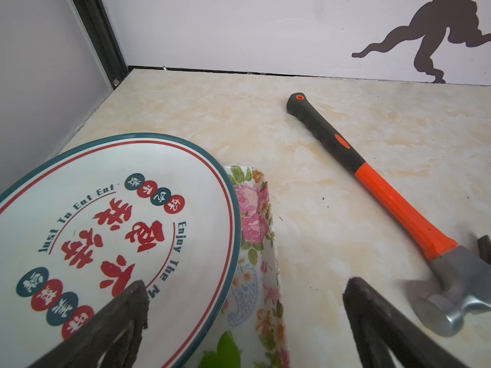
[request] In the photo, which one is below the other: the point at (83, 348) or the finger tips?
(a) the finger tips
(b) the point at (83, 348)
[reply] (b) the point at (83, 348)
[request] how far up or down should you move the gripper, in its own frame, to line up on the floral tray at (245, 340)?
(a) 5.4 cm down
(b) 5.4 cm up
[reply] (a) 5.4 cm down
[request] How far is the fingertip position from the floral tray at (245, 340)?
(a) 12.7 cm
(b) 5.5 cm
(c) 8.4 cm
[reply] (b) 5.5 cm
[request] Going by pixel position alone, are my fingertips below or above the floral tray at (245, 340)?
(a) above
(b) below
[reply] (a) above
